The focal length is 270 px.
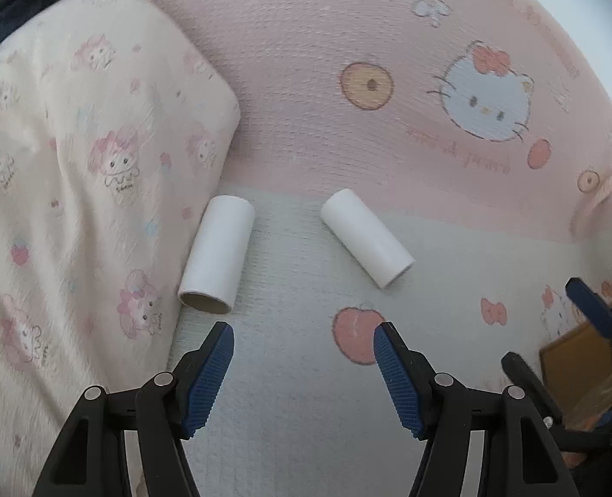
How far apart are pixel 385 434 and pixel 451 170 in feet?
1.210

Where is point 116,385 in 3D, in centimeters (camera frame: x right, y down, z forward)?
(-12.9, 9.0, 12.6)

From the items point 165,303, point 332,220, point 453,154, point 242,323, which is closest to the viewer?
point 165,303

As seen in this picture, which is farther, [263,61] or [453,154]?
[453,154]

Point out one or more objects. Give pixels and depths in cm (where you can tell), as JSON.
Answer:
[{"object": "cream pillow", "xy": [75, 165]}, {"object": "bed sheet", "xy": [313, 424], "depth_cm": 17.8}]

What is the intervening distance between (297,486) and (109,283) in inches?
8.10

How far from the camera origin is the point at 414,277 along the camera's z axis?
28.6 cm

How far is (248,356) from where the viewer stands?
0.203 meters

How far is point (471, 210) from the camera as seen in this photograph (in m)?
0.386

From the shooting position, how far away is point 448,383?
0.068m

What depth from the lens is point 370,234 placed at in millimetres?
254

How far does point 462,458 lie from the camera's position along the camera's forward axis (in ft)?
0.129

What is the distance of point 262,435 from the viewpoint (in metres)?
0.165

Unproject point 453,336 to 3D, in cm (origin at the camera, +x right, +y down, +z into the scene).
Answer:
(16.3, 9.6, 24.8)

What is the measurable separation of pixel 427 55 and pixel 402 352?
1.133 feet

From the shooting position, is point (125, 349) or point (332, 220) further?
point (332, 220)

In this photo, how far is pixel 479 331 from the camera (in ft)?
0.844

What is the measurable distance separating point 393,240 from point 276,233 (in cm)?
12.2
